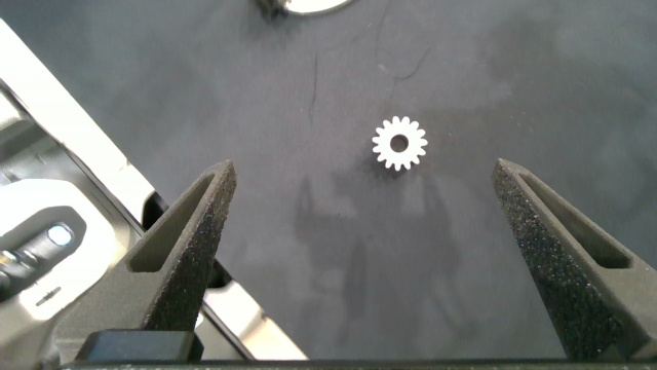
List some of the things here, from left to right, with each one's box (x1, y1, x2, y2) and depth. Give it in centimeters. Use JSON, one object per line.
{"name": "white round object", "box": [47, 225, 73, 247], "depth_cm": 36.2}
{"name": "white plastic gear", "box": [373, 116, 428, 172], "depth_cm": 25.6}

